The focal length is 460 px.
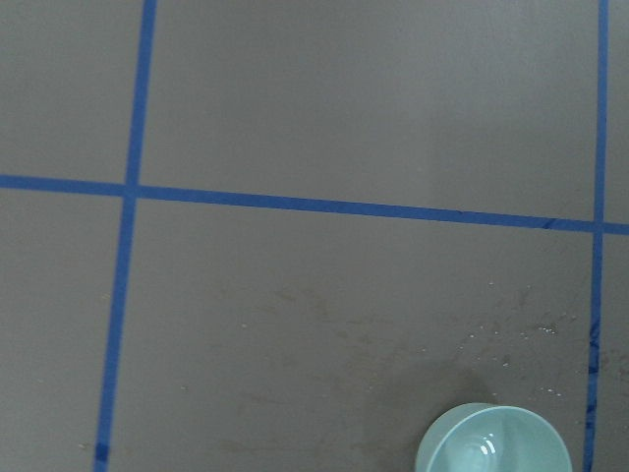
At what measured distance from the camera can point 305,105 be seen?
36.0 centimetres

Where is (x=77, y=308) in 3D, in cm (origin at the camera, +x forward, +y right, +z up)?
(32.9, -17.1, -5.1)

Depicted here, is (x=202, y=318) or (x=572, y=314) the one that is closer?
(x=202, y=318)

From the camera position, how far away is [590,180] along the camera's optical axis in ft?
1.327

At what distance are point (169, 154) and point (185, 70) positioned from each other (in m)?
0.066

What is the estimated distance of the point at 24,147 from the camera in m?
0.325

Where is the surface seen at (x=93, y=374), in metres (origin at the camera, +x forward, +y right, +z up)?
(0.329, -0.160, -0.099)

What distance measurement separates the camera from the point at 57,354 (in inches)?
12.83

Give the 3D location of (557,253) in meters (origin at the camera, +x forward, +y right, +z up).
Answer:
(0.397, 0.212, -0.013)

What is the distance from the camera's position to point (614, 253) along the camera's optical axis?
407 millimetres

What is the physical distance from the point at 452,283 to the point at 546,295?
0.088m

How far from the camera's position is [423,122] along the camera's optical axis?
1.240ft

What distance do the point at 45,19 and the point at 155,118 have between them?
104mm

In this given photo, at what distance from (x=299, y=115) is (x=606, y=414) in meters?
0.373

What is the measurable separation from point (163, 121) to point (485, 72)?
10.56 inches

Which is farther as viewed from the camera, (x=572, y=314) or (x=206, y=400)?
(x=572, y=314)

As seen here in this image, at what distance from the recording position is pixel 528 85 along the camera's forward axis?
1.299 ft

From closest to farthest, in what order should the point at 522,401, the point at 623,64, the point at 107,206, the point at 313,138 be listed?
1. the point at 107,206
2. the point at 313,138
3. the point at 522,401
4. the point at 623,64

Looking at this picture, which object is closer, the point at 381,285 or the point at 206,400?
the point at 206,400

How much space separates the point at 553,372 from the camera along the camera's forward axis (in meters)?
0.393

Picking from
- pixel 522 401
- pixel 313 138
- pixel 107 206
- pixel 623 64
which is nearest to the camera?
pixel 107 206

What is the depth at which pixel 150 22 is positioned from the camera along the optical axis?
341 millimetres

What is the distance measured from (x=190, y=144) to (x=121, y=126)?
5.1 cm
